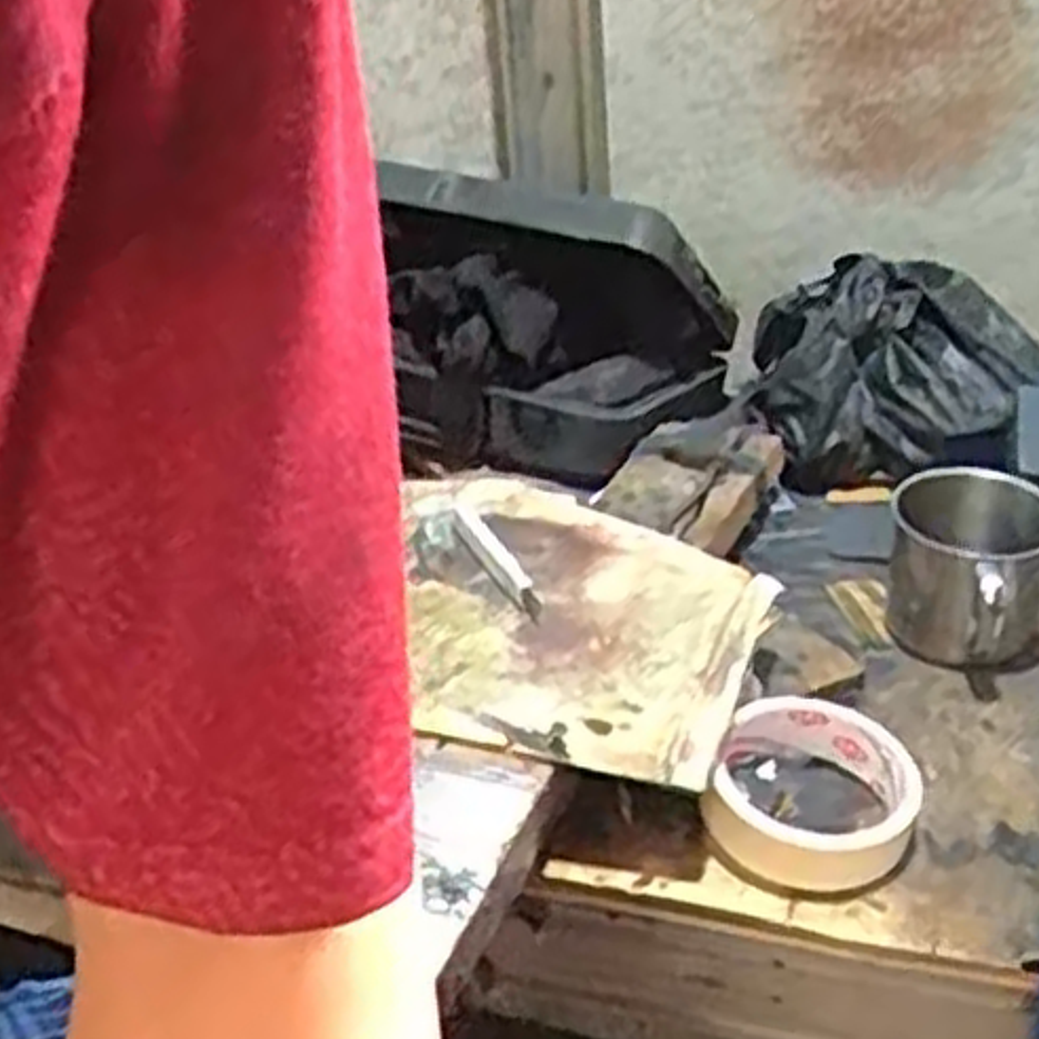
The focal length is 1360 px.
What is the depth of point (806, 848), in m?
0.549
